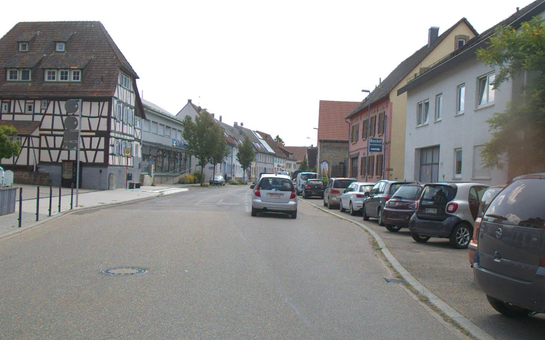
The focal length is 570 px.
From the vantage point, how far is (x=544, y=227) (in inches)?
210

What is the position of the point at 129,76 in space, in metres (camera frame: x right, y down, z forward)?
(-11.64, -7.24, 46.45)

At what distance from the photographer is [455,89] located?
2802 centimetres

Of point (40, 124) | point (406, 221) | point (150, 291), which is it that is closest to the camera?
point (150, 291)

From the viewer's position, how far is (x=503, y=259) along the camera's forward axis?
5.81 meters

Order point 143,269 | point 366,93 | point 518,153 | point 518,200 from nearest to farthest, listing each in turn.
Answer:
1. point 518,200
2. point 143,269
3. point 518,153
4. point 366,93

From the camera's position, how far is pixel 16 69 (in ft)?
142

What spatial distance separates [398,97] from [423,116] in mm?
8811

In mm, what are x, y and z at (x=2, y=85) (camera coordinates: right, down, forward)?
(-20724, -6240, 43873)

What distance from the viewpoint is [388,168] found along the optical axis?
4155cm

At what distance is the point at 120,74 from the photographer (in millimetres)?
44032

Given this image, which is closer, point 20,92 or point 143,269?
point 143,269

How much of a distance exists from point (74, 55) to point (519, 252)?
1720 inches

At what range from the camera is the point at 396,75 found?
49.7m

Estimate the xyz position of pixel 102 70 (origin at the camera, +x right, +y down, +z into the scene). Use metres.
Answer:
(-12.79, -7.13, 42.98)

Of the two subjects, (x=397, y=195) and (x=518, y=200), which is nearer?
(x=518, y=200)

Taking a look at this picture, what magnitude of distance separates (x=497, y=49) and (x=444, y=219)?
8.37m

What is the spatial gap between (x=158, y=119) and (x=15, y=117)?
2661 centimetres

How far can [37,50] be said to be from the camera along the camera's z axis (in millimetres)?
45204

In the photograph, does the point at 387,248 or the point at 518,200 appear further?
the point at 387,248

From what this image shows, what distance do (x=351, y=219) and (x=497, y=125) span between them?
644cm

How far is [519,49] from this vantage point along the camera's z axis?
21.6 m

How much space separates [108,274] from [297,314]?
353 centimetres
